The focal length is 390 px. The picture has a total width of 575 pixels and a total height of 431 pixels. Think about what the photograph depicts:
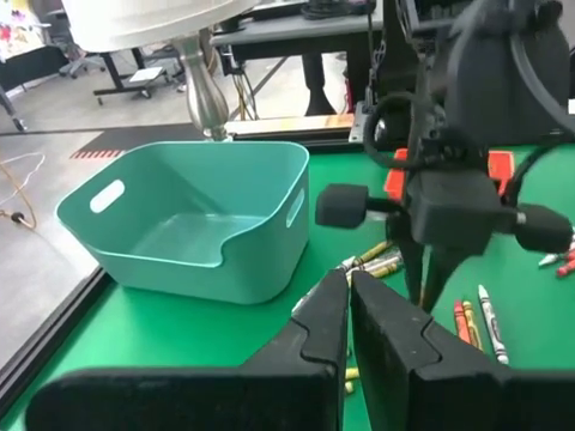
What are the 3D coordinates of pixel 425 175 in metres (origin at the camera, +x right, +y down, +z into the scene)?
(0.093, -0.027, 0.254)

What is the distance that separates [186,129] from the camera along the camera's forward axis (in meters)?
3.206

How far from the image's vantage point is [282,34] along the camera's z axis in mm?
963

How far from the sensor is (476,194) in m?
0.230

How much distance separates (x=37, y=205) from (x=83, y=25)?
2616 mm

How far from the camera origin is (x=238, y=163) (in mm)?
529

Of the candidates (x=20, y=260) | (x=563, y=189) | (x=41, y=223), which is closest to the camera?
(x=563, y=189)

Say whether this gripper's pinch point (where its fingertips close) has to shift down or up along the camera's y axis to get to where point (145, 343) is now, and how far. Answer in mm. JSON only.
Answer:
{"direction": "down", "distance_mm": 117}

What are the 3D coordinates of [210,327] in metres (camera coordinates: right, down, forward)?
(-0.083, 0.122, 0.427)

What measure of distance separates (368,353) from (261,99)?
3.475 meters

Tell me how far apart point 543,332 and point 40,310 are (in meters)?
2.018

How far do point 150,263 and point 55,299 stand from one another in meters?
1.730

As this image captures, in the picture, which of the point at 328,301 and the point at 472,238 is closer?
the point at 328,301

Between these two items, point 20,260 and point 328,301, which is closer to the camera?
point 328,301

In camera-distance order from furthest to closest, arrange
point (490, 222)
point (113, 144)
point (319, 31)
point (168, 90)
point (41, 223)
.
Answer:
1. point (168, 90)
2. point (113, 144)
3. point (41, 223)
4. point (319, 31)
5. point (490, 222)

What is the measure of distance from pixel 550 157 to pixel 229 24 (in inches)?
33.48

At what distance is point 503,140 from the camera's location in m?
0.195

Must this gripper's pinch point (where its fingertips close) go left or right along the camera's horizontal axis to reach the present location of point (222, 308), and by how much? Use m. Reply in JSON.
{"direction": "left", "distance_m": 0.091}

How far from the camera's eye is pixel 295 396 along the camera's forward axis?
0.035 metres

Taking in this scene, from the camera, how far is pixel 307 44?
96.0cm

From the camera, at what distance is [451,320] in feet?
1.223

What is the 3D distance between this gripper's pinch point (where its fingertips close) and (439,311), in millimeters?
316

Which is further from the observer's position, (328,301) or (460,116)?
(460,116)

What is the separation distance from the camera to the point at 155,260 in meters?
0.415

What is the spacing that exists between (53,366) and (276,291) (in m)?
0.248

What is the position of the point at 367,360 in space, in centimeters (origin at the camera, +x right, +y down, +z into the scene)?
(1.7, 3.2, 8.3)

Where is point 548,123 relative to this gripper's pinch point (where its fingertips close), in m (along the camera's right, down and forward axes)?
(0.117, -0.067, 0.082)
